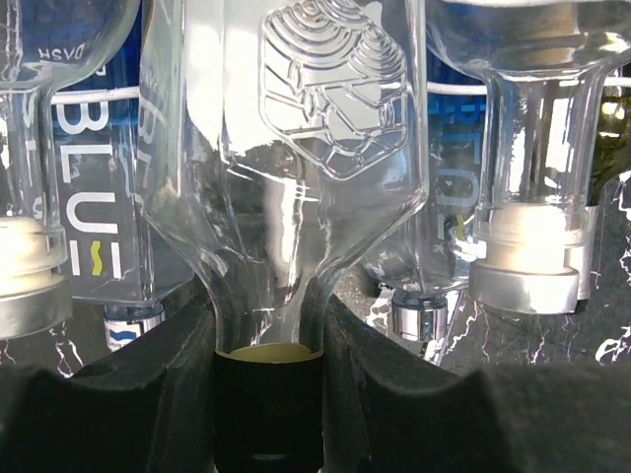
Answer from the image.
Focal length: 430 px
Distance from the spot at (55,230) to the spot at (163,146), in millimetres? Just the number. 51
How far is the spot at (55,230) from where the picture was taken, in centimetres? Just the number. 12.8
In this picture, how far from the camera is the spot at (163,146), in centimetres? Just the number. 11.0
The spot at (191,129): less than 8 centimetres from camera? No
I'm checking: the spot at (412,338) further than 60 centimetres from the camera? No
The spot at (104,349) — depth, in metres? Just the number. 0.290
